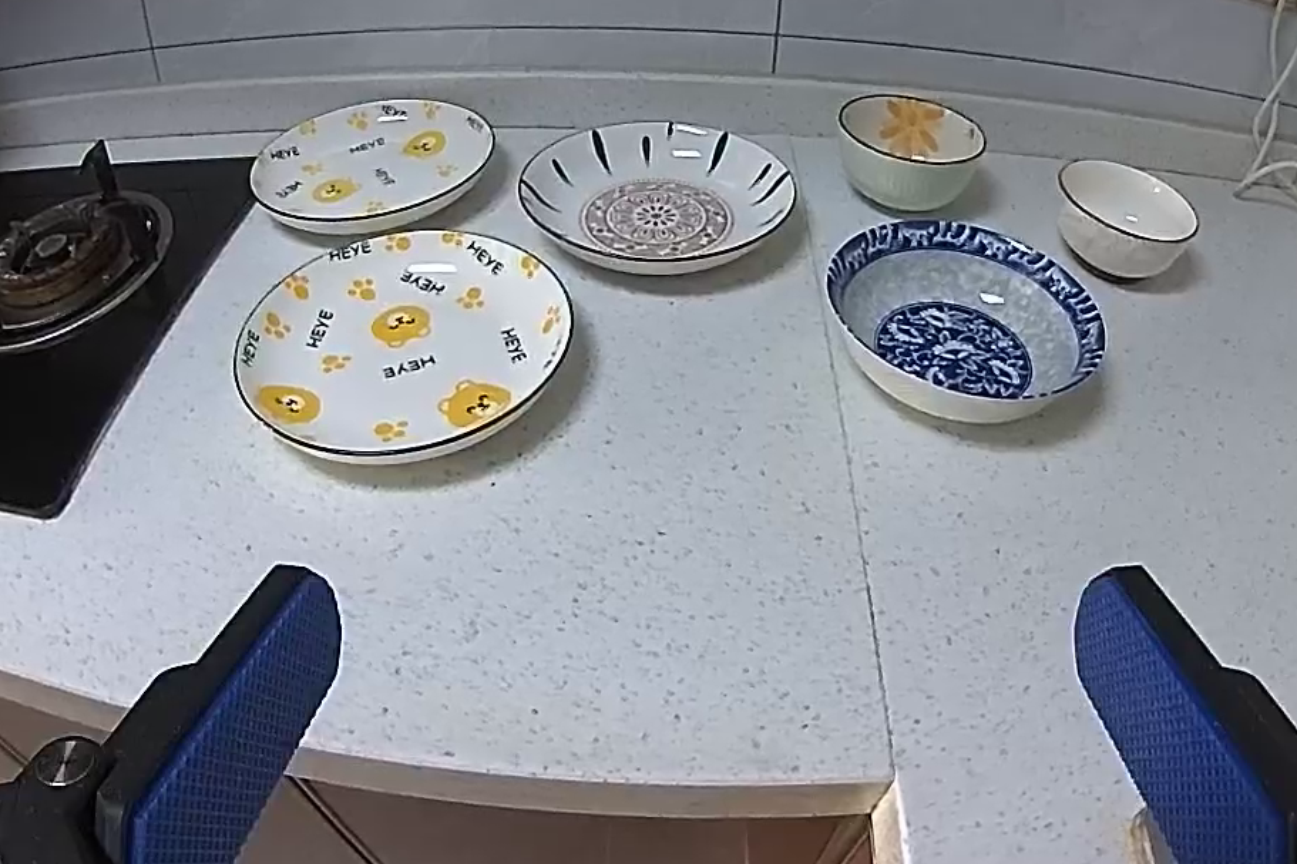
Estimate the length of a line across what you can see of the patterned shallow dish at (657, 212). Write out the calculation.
Real size ≈ 19.6 cm
Edge pixels: (520, 197), (795, 197)
Size in the image = 795 − 520 = 275 px
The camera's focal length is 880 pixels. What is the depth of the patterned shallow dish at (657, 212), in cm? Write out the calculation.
Depth = focal length × real size ÷ size in the image = 880 × 19.6 ÷ 275 = 62.7 cm
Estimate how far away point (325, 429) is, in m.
0.439
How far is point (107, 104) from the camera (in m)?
0.702
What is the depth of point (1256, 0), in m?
0.666
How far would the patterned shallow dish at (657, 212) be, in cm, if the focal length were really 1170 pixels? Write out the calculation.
Depth = focal length × real size ÷ size in the image = 1170 × 19.6 ÷ 275 = 83.4 cm
